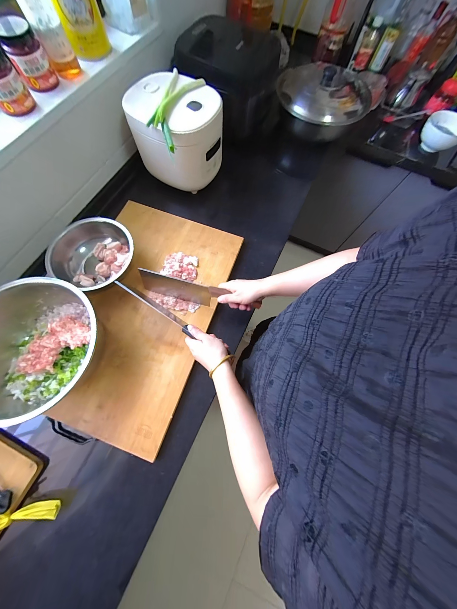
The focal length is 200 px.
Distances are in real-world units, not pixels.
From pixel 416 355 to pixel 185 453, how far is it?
47.8 centimetres

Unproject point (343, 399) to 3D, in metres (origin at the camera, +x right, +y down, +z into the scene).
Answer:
(0.097, 0.080, 0.171)

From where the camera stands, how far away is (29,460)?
0.423 metres

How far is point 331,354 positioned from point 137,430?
44.1 cm

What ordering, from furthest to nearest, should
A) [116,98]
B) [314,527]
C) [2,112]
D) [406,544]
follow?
[116,98] > [2,112] > [314,527] > [406,544]

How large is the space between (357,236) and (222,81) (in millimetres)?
1092

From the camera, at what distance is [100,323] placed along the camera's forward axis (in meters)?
0.517

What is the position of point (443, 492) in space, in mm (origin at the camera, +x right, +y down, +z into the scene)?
(122, 107, 115)

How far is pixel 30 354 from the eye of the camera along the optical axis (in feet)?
1.394

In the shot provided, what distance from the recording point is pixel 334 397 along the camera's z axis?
6.88 inches

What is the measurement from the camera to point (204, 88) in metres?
0.514

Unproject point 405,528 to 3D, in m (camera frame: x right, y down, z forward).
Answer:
(0.105, 0.132, 0.119)

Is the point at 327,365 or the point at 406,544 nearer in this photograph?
the point at 406,544

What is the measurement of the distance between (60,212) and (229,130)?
615mm

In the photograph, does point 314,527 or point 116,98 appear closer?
point 314,527

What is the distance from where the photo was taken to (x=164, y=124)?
46.9 cm

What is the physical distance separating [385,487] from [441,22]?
5.058 ft

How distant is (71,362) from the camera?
45.7 cm

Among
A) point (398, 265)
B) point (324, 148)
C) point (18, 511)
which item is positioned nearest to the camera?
point (398, 265)

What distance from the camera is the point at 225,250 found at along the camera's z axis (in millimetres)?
592

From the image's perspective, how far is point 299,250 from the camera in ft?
4.747

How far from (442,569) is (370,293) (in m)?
0.179

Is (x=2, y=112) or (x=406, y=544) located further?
(x=2, y=112)
